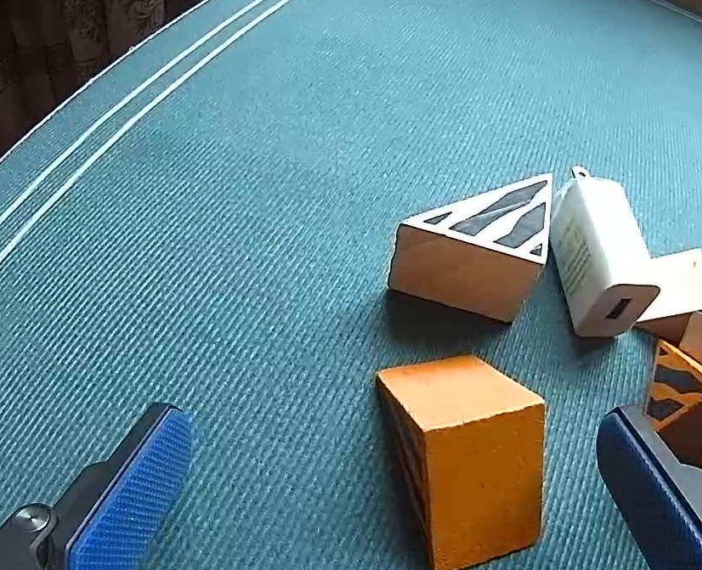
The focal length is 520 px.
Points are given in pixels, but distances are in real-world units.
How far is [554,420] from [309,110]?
15.6 cm

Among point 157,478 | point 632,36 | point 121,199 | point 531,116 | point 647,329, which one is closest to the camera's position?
point 157,478

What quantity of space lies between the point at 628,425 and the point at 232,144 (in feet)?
0.552

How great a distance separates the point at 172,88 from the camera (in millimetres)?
218

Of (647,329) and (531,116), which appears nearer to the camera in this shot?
(647,329)

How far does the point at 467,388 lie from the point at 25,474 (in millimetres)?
119

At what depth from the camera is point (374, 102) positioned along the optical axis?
8.68 inches

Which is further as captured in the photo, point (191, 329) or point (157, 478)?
point (191, 329)

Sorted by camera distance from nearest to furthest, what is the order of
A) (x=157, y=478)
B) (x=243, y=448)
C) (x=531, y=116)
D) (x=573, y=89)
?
(x=157, y=478)
(x=243, y=448)
(x=531, y=116)
(x=573, y=89)

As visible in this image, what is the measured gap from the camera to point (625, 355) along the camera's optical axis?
5.92 inches

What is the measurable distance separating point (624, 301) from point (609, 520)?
0.064m

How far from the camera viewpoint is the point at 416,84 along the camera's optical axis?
233 millimetres

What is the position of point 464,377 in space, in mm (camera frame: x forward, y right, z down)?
(129, 29, 24)

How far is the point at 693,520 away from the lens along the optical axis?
0.066m

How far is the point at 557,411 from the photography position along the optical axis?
13.8 cm

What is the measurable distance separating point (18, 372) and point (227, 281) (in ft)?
0.237

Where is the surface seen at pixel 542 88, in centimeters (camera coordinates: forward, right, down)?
(24.2, 9.8, -10.1)

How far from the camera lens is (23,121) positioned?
2.197 feet

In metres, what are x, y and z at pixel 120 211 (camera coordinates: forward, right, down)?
(0.172, -0.083, -0.025)

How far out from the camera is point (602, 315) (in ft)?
0.472

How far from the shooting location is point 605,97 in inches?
9.64

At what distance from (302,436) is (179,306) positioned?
54 mm

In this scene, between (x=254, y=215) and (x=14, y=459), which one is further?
(x=254, y=215)
